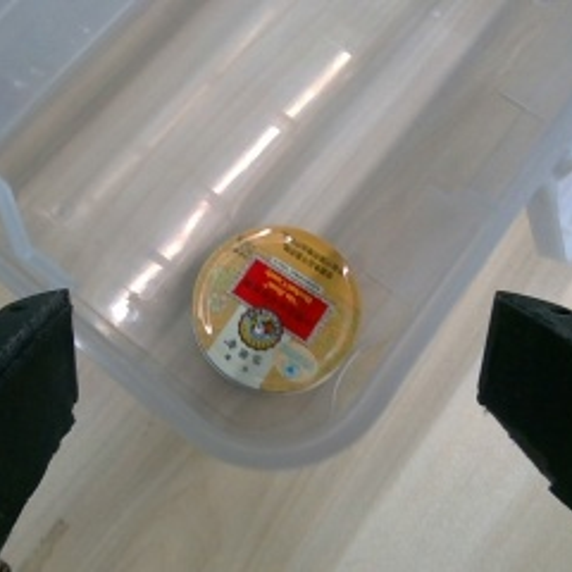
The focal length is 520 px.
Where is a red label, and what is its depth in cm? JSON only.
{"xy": [277, 308], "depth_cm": 21.2}
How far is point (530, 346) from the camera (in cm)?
8.5
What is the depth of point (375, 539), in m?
0.21
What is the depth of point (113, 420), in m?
0.23
